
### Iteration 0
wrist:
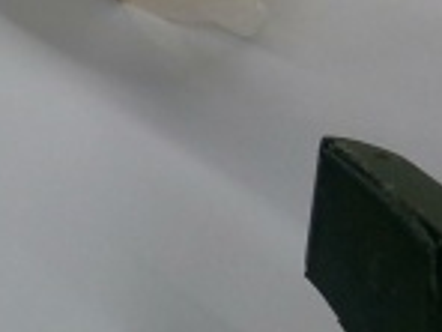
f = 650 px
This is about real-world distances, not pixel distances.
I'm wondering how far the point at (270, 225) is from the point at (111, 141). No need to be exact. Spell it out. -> five centimetres
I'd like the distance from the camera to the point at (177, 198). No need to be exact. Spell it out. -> eighteen centimetres
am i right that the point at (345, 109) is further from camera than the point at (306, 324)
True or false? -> true

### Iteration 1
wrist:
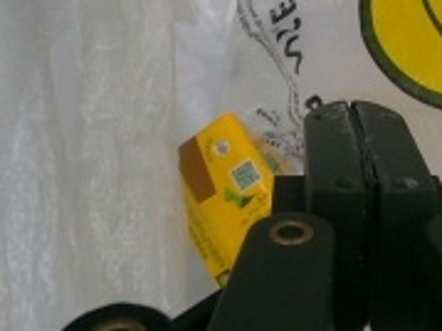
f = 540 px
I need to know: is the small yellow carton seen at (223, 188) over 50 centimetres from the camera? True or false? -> false
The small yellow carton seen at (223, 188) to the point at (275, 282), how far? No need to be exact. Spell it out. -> fourteen centimetres

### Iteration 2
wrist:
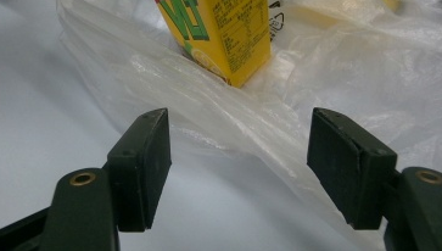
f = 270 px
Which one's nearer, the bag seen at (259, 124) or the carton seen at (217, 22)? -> the carton
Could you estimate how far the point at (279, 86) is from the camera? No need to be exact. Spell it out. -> nineteen centimetres

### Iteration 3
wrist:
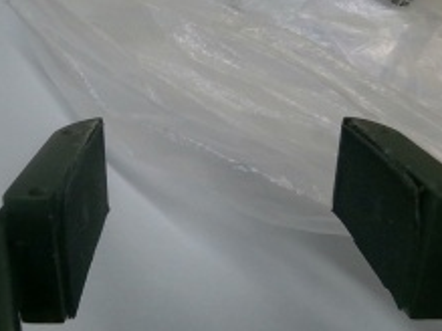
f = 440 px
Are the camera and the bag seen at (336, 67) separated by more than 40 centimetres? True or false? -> false
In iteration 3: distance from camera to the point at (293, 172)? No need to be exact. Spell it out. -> sixteen centimetres
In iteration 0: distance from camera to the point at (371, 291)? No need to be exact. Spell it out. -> nine centimetres
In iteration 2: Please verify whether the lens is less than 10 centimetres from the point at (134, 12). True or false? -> false
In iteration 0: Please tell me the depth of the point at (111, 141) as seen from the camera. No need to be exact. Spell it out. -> nineteen centimetres
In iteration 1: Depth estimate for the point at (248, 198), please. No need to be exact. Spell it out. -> twenty centimetres
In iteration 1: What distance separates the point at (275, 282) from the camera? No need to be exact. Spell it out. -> six centimetres
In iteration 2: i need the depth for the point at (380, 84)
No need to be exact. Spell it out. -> seventeen centimetres
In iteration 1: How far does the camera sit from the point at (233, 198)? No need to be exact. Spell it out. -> twenty-one centimetres
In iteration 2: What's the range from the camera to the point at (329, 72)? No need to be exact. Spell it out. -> eighteen centimetres
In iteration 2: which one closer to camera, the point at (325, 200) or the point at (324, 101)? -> the point at (325, 200)
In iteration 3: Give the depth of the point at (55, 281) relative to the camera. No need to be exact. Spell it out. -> seven centimetres
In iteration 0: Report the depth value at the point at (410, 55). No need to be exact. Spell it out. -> twenty centimetres
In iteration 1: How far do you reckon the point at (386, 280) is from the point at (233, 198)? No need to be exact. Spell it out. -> thirteen centimetres
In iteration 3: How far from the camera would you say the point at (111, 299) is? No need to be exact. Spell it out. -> sixteen centimetres
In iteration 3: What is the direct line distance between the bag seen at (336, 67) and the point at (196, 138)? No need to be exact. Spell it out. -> six centimetres
